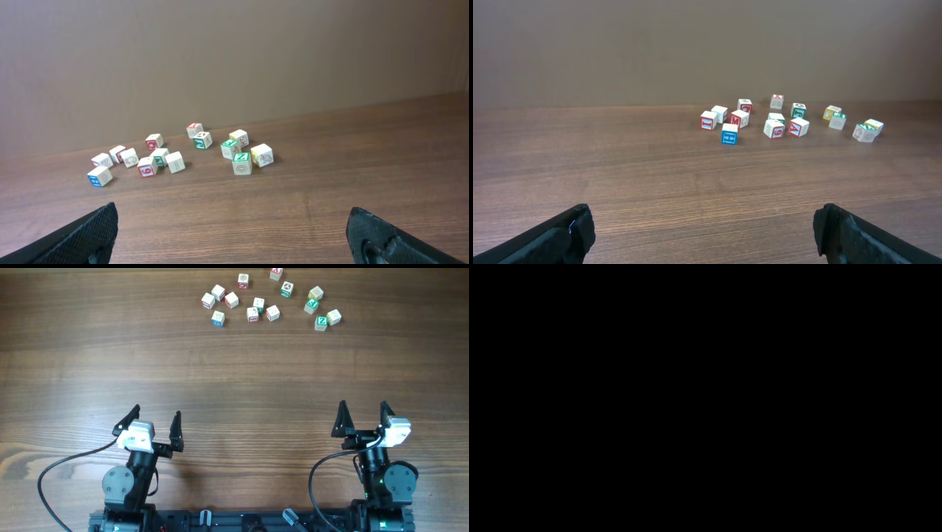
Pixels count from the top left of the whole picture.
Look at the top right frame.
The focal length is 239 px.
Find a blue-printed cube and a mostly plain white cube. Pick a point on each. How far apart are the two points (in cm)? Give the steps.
Blue-printed cube: pixel (729, 135), depth ≈ 46.1 cm
Mostly plain white cube: pixel (799, 127), depth ≈ 50.6 cm
Offset across the image ≈ 15.4 cm
Depth offset = 50.6 - 46.1 = 4.5 cm
Distance = √(offset across the image² + depth offset²) = √(15.4² + 4.5²) = 16.0 cm
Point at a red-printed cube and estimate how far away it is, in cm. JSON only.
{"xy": [773, 130], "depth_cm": 49.6}
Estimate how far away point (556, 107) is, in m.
0.565
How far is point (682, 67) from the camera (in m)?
0.580
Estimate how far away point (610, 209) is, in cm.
31.3
